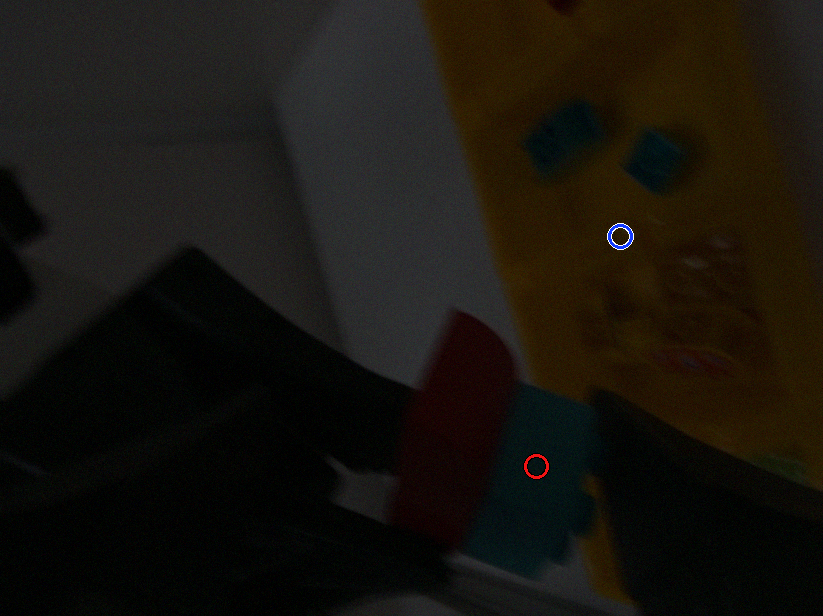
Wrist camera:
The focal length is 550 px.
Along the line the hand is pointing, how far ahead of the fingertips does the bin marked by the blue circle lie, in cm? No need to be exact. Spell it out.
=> Sixteen centimetres
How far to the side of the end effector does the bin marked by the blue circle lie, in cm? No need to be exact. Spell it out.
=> Ten centimetres right
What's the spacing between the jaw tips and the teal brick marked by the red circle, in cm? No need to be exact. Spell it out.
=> Four centimetres
